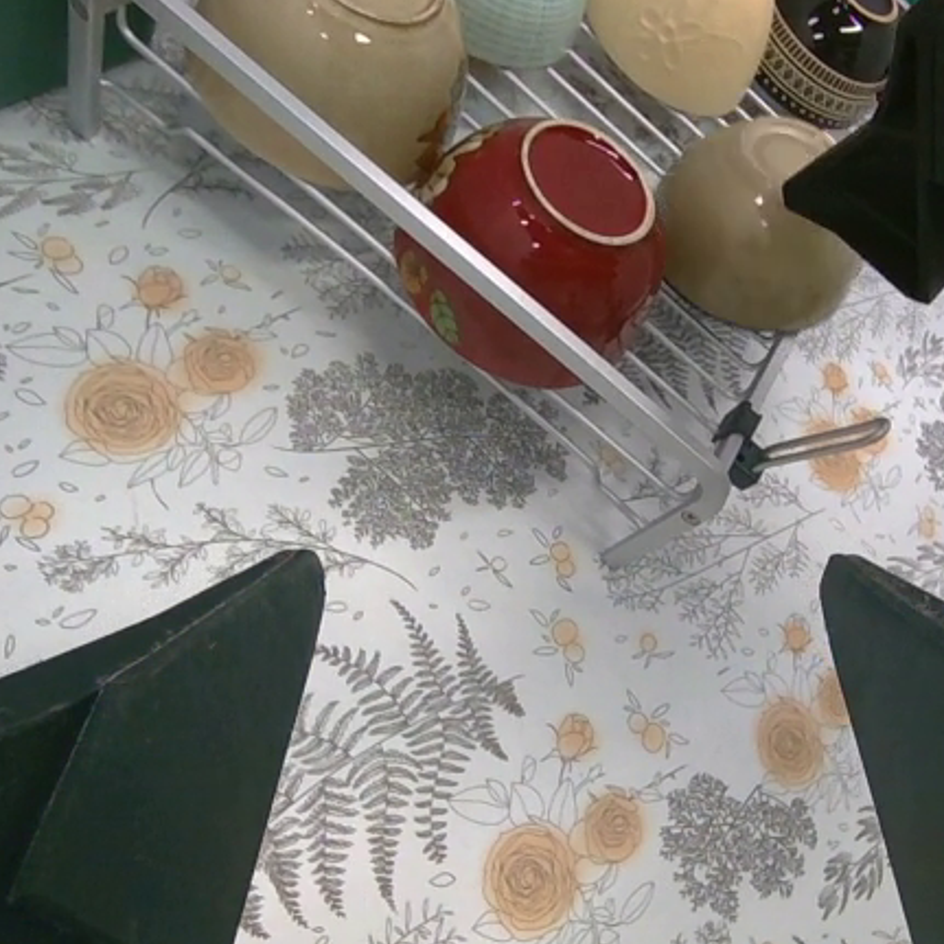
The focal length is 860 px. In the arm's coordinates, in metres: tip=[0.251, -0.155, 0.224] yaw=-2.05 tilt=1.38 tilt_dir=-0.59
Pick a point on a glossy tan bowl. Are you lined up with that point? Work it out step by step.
Glossy tan bowl: at (680, 5)
Where the gripper would land, going straight down: (299, 744)
Error right in the image: about 0.116 m
Error up in the image: about 0.365 m
Image right, in the arm's axes = (cos(yaw), sin(yaw)) = (cos(-2.05), sin(-2.05)) = (-0.461, -0.887)
Image up, in the arm's axes = (-sin(yaw), cos(yaw)) = (0.887, -0.461)
Move = error right * image right + error up * image up = 0.116 * (-0.461, -0.887) + 0.365 * (0.887, -0.461) = (0.270, -0.271) m
New position = tip + move = (0.251, -0.155) + (0.270, -0.271) = (0.521, -0.426) m
Distance to move = sqrt(0.270^2 + (-0.271)^2) = 0.383 m
Lined up (within 0.02 m)? 0.383 >= 0.02, so no
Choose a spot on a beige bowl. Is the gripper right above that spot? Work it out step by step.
Beige bowl: at (750, 261)
Where the gripper would land, going straight down: (299, 744)
Error right in the image: about 0.152 m
Error up in the image: about 0.215 m
Image right, in the arm's axes = (cos(yaw), sin(yaw)) = (cos(-2.05), sin(-2.05)) = (-0.461, -0.887)
Image up, in the arm's axes = (-sin(yaw), cos(yaw)) = (0.887, -0.461)
Move = error right * image right + error up * image up = 0.152 * (-0.461, -0.887) + 0.215 * (0.887, -0.461) = (0.121, -0.234) m
New position = tip + move = (0.251, -0.155) + (0.121, -0.234) = (0.372, -0.389) m
Distance to move = sqrt(0.121^2 + (-0.234)^2) = 0.263 m
Lined up (within 0.02 m)? 0.263 >= 0.02, so no
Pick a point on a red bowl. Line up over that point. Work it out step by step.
Red bowl: at (544, 196)
Where the gripper would land, going straight down: (299, 744)
Error right in the image: about 0.036 m
Error up in the image: about 0.182 m
Image right, in the arm's axes = (cos(yaw), sin(yaw)) = (cos(-2.05), sin(-2.05)) = (-0.461, -0.887)
Image up, in the arm's axes = (-sin(yaw), cos(yaw)) = (0.887, -0.461)
Move = error right * image right + error up * image up = 0.036 * (-0.461, -0.887) + 0.182 * (0.887, -0.461) = (0.145, -0.116) m
New position = tip + move = (0.251, -0.155) + (0.145, -0.116) = (0.396, -0.271) m
Distance to move = sqrt(0.145^2 + (-0.116)^2) = 0.186 m
Lined up before the move (within 0.02 m)? 0.186 >= 0.02, so no
